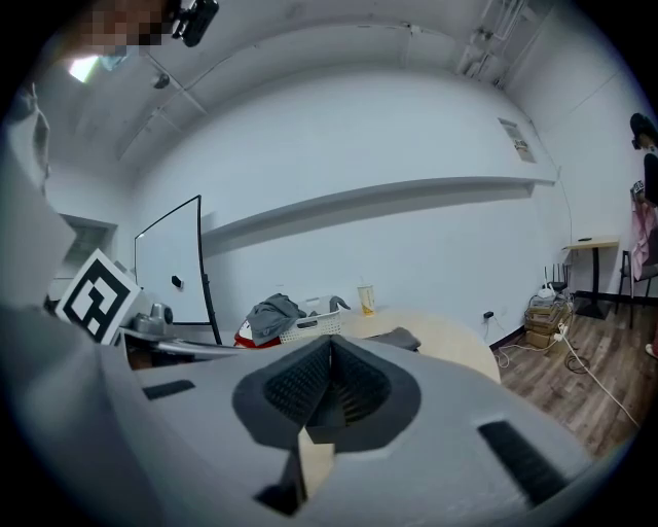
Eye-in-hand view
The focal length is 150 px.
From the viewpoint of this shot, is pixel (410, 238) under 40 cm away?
No.
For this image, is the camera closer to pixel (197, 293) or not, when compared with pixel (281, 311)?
No.
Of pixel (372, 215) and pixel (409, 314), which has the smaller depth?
Pixel (409, 314).
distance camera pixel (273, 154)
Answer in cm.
Around 96.5 cm.
